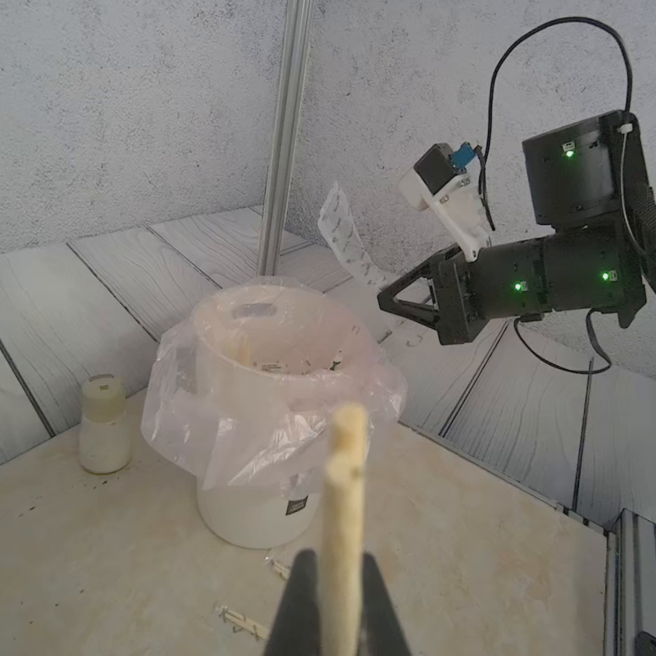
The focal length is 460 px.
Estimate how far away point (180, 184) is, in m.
0.692
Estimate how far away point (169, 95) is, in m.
0.619
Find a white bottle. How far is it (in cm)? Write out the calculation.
Pixel: (107, 429)
Endpoints: (105, 374), (105, 473)
Span in pixels = 473 - 374 = 99 px
Physical span ≈ 12.1 cm
Depth = focal length * physical span / span in pixels = 460 * 12.1 / 99 = 56.2 cm
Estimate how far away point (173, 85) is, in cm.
62.1
